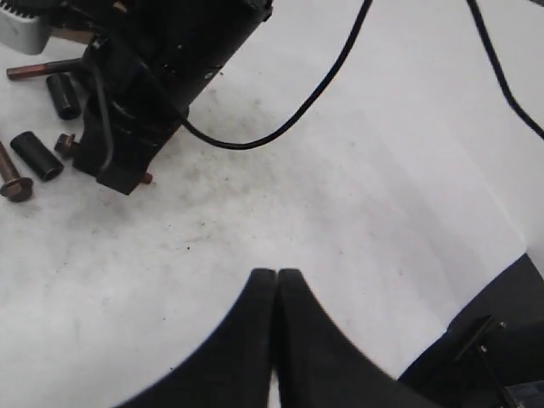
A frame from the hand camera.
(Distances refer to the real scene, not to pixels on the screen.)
The spot at pixel (322, 140) and the spot at pixel (421, 367) sit about 27 centimeters from each other.
From the look of it, the spot at pixel (421, 367) is 42 centimeters from the camera.
In terms of distance to the camera, between the spot at pixel (239, 355) and the spot at pixel (19, 354) the larger belongs to the spot at pixel (19, 354).
